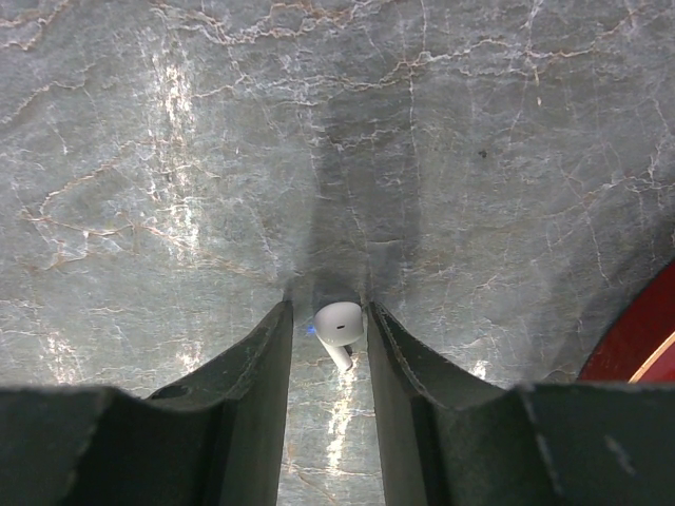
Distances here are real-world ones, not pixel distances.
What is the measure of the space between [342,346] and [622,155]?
112 mm

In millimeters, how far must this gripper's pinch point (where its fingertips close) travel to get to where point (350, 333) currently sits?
11

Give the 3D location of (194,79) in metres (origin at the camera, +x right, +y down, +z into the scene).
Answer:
(-0.040, -0.050, 0.117)

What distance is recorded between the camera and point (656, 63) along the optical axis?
116 millimetres

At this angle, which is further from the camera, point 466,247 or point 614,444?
point 466,247

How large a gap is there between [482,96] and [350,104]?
3.8cm

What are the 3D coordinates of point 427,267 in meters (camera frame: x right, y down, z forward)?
(0.032, 0.005, 0.144)

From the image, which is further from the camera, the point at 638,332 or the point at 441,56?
the point at 638,332

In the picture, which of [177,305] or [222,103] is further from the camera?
[177,305]

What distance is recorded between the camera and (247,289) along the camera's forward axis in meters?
0.148

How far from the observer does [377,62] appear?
0.377 feet

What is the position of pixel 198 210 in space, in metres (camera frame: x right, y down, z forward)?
(-0.045, -0.014, 0.134)

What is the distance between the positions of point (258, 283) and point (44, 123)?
0.266ft

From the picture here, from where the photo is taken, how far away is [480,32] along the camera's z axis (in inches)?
4.40

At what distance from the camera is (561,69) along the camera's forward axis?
0.116 meters

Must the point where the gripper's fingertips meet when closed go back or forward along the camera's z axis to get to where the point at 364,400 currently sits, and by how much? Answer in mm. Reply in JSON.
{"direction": "forward", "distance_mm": 24}

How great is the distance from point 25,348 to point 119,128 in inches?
3.97

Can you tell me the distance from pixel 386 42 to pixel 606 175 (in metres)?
0.082

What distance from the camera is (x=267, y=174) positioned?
12.9cm

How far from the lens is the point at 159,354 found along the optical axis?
0.161 meters

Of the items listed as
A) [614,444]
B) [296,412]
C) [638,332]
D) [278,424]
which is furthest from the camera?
[296,412]

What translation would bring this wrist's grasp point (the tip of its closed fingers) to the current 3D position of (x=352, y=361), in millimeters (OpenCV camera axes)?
(9, 22, 15)

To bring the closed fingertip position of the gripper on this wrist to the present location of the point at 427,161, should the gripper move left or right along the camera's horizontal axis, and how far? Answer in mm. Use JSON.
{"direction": "right", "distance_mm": 30}

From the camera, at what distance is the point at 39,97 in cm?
11.8

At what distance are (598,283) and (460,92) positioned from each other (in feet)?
0.287

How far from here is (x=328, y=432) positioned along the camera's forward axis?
0.182m

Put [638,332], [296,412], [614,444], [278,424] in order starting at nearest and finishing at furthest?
[614,444], [278,424], [638,332], [296,412]
